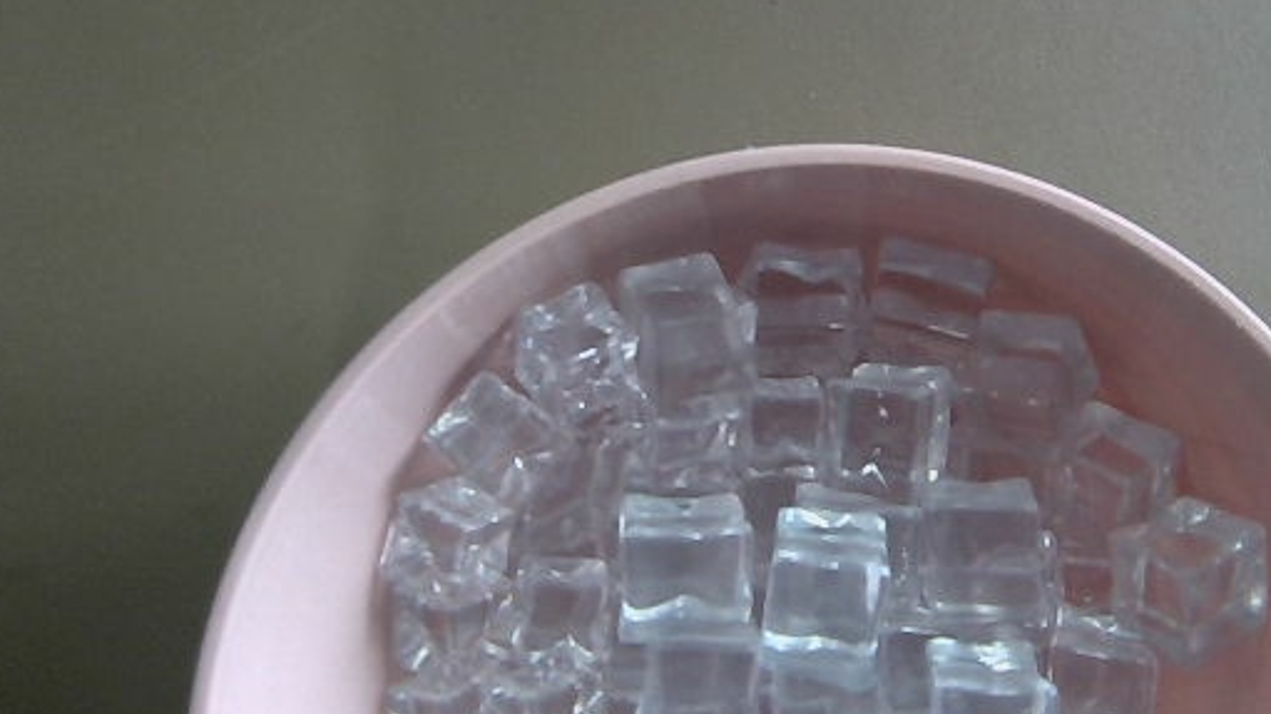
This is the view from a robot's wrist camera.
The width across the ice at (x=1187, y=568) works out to 29 millimeters.
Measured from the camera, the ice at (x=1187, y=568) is 228 millimeters away.
